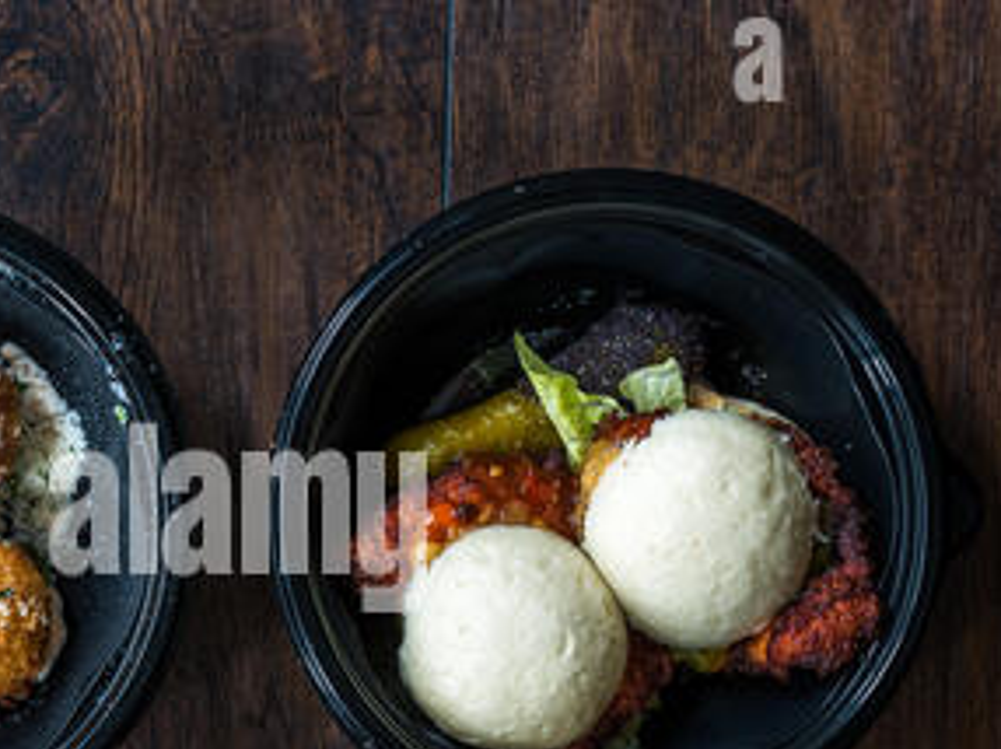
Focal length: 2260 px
Quick one: depth of the green lettuce leaf @ <565, 400> (m)?
Answer: Approx. 0.622 m.
How far apart are the black plastic container @ <806, 383> and the green lettuce leaf @ <565, 400> in real space, point to point (m)?
Answer: Approx. 0.067 m.
